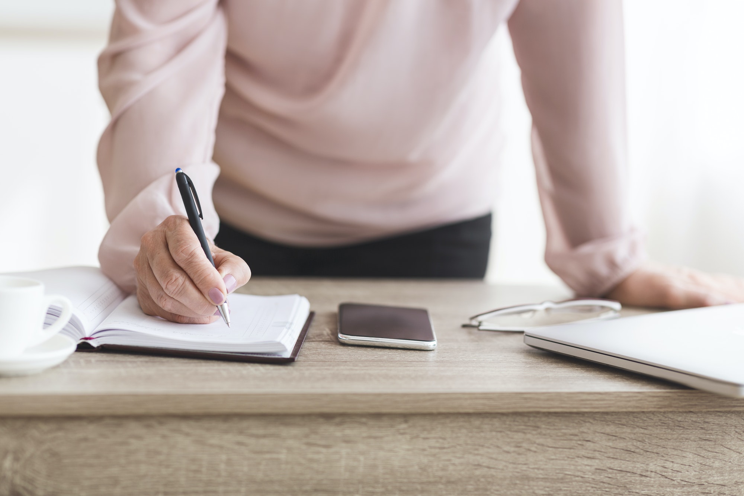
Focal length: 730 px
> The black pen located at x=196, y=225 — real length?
12.7 cm
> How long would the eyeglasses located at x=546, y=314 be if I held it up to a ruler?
15.6 cm
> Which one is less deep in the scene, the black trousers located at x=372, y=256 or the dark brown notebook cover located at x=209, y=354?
the dark brown notebook cover
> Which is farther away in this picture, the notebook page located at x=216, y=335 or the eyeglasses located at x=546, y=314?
the eyeglasses
